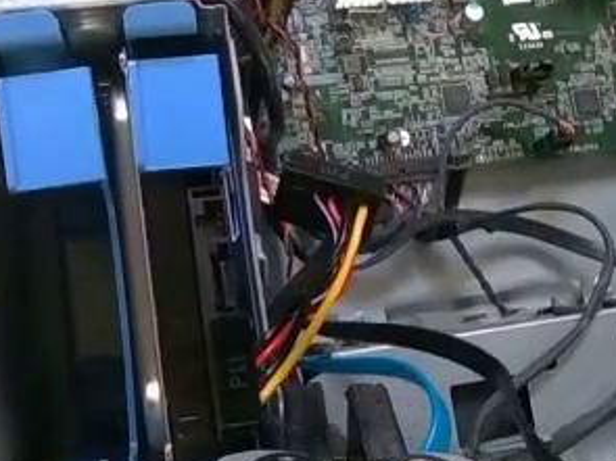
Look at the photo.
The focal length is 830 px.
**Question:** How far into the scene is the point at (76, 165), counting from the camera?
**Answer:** The depth is 18.3 centimeters.

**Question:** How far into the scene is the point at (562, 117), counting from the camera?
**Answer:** The depth is 35.7 centimeters.

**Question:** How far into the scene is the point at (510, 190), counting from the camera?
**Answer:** The depth is 36.0 centimeters.

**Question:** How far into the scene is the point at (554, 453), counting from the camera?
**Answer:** The depth is 24.9 centimeters.

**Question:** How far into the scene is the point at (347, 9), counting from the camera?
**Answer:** The depth is 34.4 centimeters.

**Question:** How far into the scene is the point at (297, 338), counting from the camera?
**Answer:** The depth is 18.7 centimeters.

